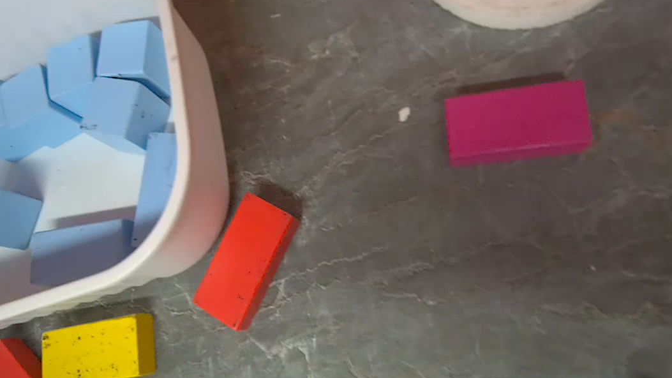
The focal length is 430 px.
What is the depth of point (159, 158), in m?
0.23
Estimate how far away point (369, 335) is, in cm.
21.0
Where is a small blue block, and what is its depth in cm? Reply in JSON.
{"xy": [75, 251], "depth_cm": 23.7}
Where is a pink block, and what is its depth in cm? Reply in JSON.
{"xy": [517, 123], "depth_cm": 19.6}
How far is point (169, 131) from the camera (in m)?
0.25
